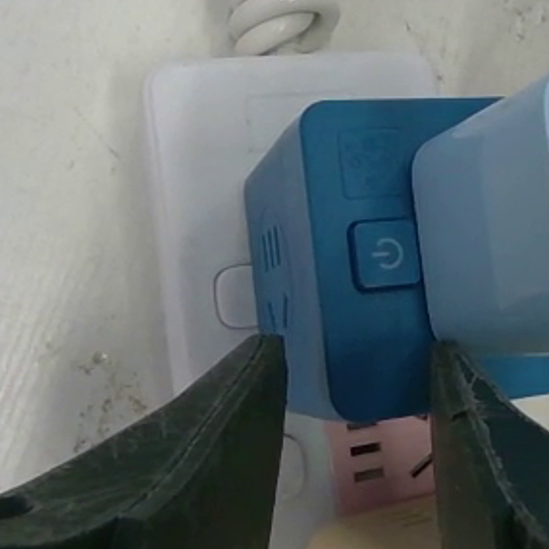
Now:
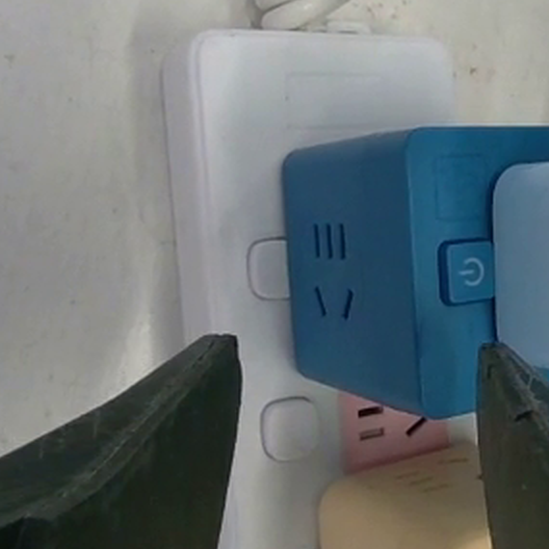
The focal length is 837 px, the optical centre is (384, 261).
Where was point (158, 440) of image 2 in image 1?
on the gripper
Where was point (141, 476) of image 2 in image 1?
on the gripper
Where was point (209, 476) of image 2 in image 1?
on the gripper
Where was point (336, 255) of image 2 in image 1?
moved
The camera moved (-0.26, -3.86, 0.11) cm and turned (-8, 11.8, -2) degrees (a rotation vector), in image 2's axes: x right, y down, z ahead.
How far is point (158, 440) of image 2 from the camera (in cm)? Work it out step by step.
Match in image 1: it moves with the camera, so can't triangulate
Estimated depth ≈ 9.8 cm
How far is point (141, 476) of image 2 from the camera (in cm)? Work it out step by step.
Match in image 1: it moves with the camera, so can't triangulate
Estimated depth ≈ 9.1 cm
